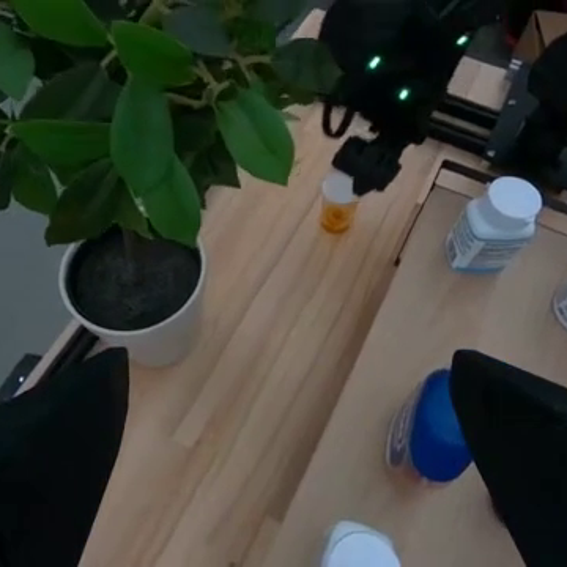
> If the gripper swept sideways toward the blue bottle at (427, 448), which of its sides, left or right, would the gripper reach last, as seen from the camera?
Right.
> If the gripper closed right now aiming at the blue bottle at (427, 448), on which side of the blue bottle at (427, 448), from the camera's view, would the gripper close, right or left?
Left.
